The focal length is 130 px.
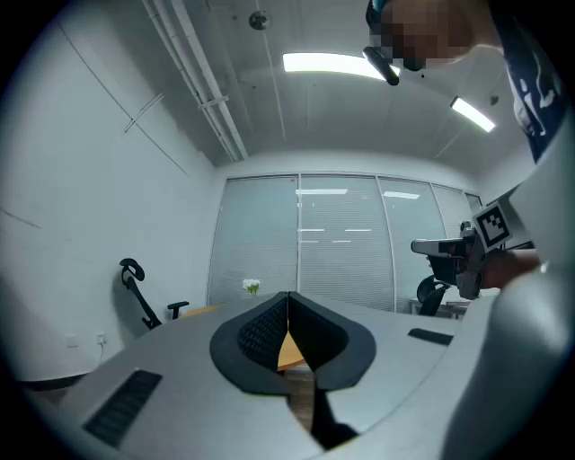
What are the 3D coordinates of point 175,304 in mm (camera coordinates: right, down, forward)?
(-1202, 824, 1102)

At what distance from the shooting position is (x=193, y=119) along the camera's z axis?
1.357 m

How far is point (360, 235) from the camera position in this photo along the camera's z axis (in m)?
1.483

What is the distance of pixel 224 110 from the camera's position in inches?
47.35

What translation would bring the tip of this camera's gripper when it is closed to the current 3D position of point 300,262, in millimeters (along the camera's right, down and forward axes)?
(136, 331, 1346)

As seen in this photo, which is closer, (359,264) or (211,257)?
(359,264)

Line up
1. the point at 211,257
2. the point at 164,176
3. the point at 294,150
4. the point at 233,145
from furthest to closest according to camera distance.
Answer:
the point at 294,150 → the point at 233,145 → the point at 211,257 → the point at 164,176

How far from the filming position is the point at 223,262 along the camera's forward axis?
1.552 meters

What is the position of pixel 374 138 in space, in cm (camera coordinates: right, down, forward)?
(157.6, -162.0, 195.8)

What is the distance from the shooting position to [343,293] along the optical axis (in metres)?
1.308

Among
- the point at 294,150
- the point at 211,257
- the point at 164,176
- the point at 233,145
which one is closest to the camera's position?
the point at 164,176

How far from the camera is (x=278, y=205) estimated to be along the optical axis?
171.0 centimetres

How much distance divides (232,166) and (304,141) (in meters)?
1.245

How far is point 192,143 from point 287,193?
1.498 m

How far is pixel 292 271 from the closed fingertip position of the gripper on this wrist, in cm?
140.3

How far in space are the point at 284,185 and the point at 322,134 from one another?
1.263 metres

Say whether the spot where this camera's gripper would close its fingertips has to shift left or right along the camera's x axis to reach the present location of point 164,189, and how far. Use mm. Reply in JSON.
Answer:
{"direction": "left", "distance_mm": 1299}

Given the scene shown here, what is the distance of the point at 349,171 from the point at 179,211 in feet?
7.462

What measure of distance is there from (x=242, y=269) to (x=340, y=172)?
1.810 metres

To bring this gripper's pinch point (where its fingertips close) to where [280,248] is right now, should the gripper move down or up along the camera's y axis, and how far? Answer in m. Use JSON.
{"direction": "down", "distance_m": 0.183}

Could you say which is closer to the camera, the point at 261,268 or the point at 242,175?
the point at 261,268

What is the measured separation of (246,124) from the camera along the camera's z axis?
197.0cm

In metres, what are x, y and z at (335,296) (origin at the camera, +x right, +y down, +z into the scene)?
(0.511, 0.735, 1.306)

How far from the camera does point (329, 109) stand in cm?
184.9

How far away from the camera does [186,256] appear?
1.414 meters

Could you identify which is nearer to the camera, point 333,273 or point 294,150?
point 333,273

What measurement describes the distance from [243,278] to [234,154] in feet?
5.988
